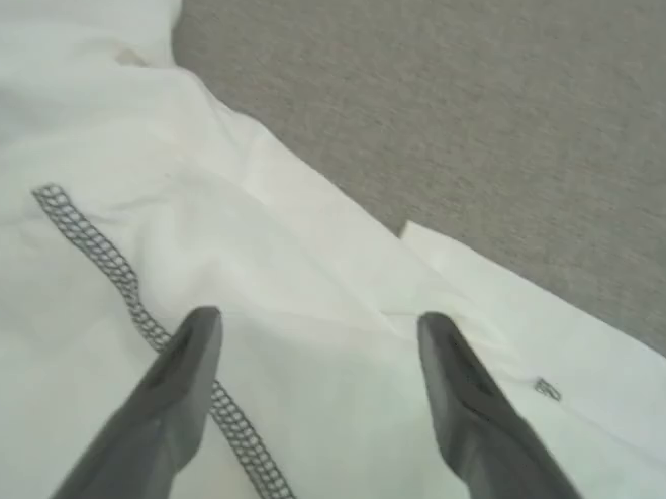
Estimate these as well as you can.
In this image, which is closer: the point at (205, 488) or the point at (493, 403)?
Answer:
point at (493, 403)
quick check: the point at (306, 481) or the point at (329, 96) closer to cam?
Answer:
point at (306, 481)
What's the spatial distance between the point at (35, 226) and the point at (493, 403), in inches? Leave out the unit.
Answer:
5.1
